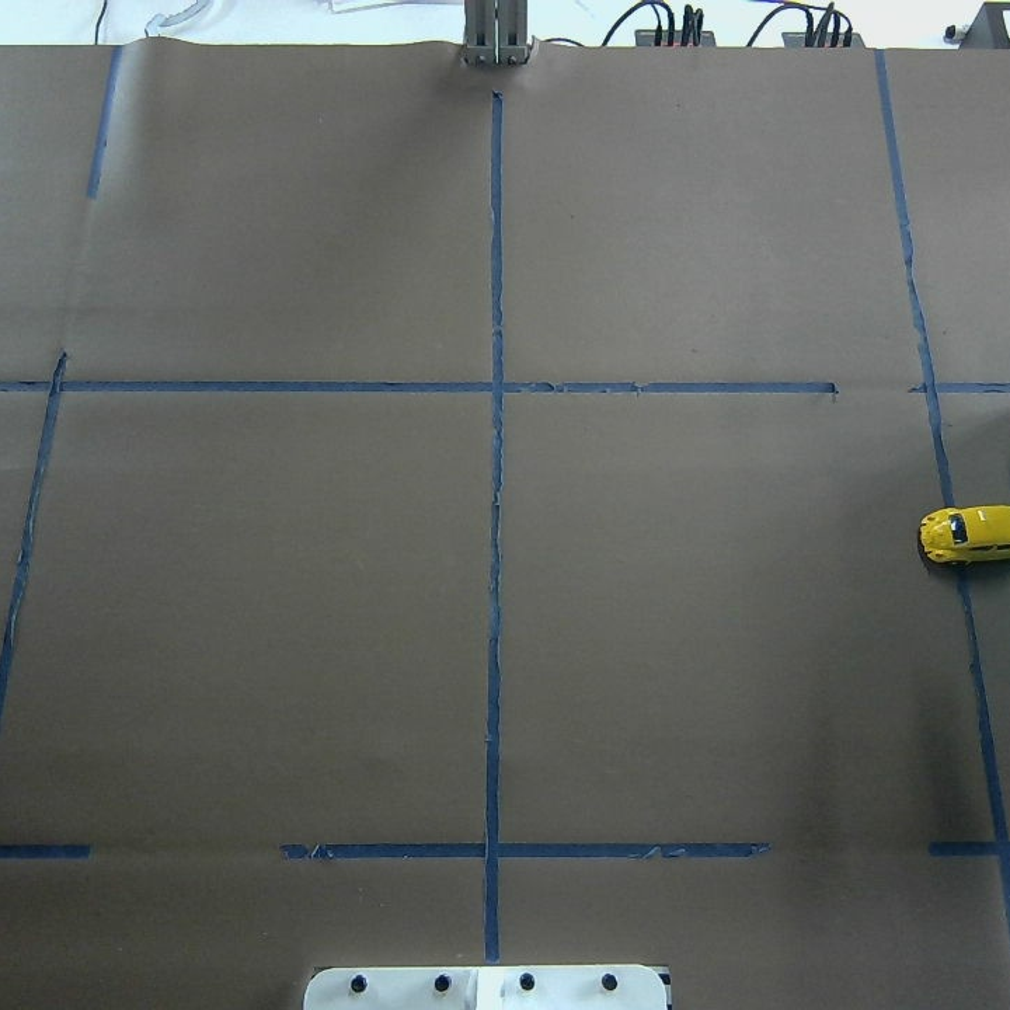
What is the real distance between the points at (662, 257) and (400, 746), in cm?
52.0
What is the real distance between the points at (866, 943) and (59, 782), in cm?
63.1
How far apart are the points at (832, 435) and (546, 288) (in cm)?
29.9
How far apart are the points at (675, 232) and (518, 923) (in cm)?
64.3
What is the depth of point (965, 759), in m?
0.786
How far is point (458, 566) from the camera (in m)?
0.835
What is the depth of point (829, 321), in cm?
92.7
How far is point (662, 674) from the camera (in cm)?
80.7
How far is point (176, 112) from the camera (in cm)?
99.8
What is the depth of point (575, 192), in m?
0.981
